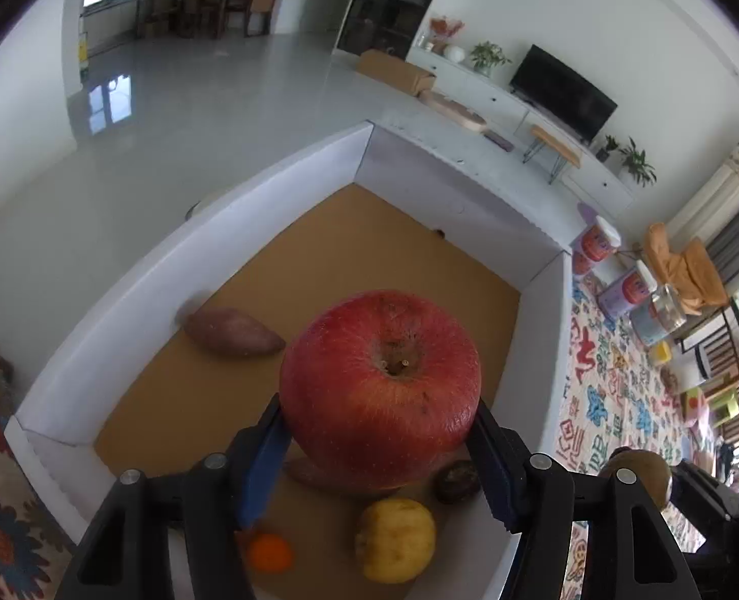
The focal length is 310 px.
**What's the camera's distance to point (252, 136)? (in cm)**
143.7 cm

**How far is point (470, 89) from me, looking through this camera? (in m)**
2.169 m

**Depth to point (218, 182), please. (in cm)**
119.4 cm

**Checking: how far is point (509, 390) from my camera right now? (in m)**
0.280 m

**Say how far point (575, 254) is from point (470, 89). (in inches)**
98.2 in

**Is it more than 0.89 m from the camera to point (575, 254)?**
no

